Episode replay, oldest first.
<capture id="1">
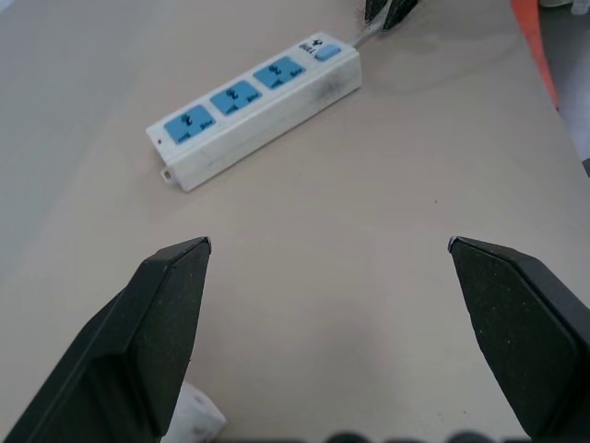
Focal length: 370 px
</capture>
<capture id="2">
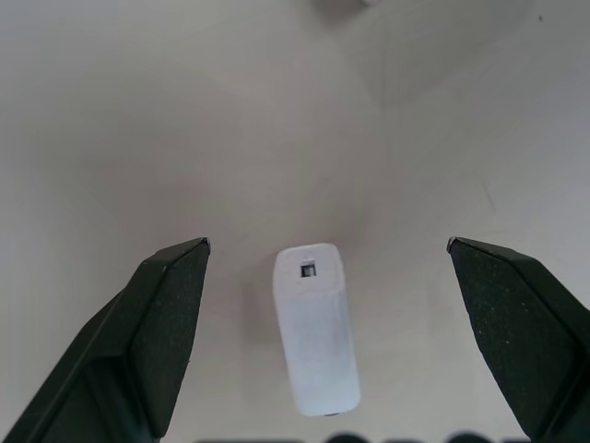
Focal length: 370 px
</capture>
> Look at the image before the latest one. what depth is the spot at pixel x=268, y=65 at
Approximately 292 millimeters.
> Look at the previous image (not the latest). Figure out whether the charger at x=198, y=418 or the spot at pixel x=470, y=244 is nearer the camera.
The spot at pixel x=470, y=244 is the nearer one.
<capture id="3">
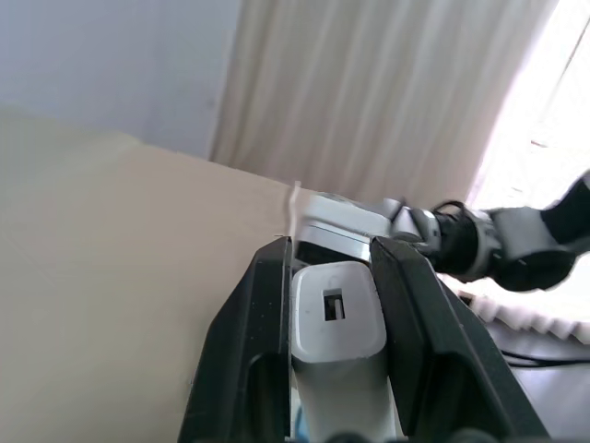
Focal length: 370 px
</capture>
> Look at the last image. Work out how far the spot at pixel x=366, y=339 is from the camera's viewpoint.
73 millimeters.
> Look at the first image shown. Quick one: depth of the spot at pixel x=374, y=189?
The spot at pixel x=374, y=189 sits about 238 millimeters away.
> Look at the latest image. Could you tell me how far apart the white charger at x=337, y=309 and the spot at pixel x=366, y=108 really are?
They're about 1332 millimeters apart.
